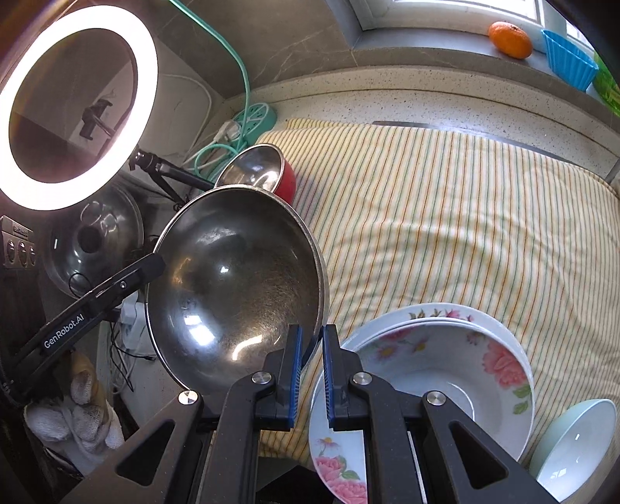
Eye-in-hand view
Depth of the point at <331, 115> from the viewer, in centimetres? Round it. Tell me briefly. I'd say 36 cm.
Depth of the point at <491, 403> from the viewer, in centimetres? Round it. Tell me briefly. I'd say 12 cm.
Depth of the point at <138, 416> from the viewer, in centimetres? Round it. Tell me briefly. I'd say 40 cm.
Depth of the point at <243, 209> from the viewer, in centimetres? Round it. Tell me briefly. I'd say 16 cm.
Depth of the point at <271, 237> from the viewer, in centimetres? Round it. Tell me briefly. I'd say 16 cm.
